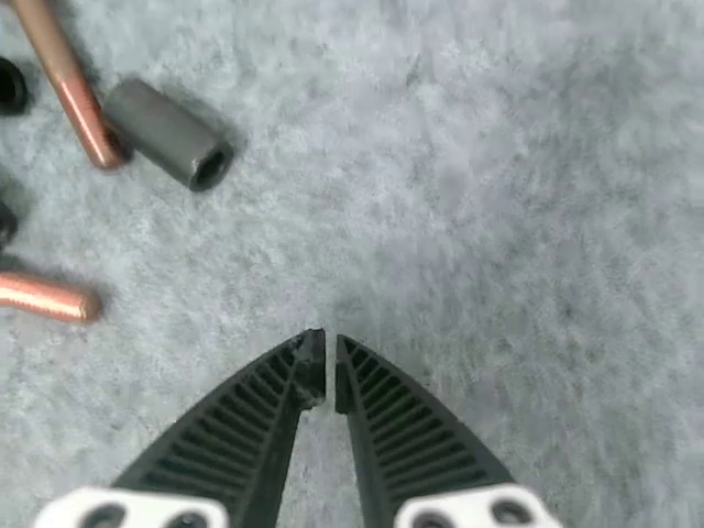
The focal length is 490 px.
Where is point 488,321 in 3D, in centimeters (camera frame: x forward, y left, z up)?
(14.2, -3.6, -1.6)

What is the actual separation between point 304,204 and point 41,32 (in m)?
0.095

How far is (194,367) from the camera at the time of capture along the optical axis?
0.144m

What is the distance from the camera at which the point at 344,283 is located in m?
0.145

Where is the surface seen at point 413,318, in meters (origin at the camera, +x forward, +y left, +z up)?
(0.143, -0.015, -0.016)

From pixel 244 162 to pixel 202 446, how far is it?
0.293ft

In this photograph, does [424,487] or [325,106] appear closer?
[424,487]

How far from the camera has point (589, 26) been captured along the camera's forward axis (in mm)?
153

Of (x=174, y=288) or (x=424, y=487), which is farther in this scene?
(x=174, y=288)

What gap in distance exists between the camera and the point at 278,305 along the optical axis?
0.145 m

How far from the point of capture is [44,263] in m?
0.150

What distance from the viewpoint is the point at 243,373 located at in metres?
0.109

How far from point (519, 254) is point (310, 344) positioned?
0.221 feet

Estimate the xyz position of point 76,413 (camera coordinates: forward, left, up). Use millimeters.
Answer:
(143, 82, -43)

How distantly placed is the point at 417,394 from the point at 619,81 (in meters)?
0.115

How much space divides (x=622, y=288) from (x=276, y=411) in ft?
0.339

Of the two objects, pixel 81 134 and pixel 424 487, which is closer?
pixel 424 487

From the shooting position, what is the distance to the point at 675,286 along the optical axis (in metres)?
0.142

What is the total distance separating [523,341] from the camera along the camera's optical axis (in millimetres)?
141

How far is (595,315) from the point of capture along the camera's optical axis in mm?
141
